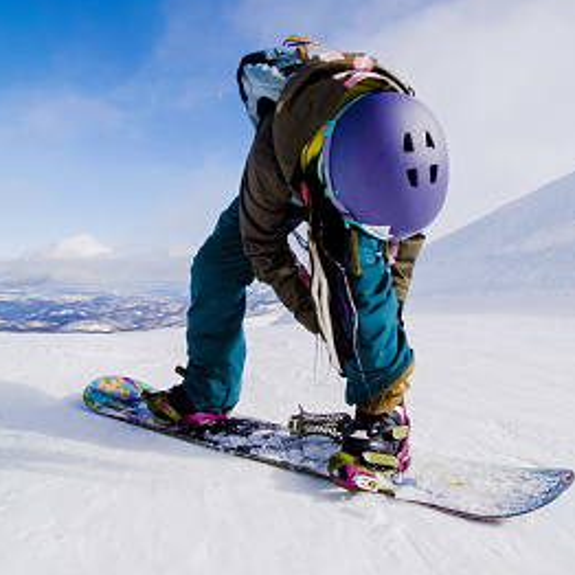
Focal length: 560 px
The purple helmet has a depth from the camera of 108 centimetres.
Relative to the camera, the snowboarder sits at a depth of 122 centimetres.
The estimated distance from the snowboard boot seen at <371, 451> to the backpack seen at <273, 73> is 91 centimetres.
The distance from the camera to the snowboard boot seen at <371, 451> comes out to 126 centimetres.
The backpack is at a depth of 134 centimetres.
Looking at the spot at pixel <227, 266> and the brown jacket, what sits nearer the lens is the brown jacket.
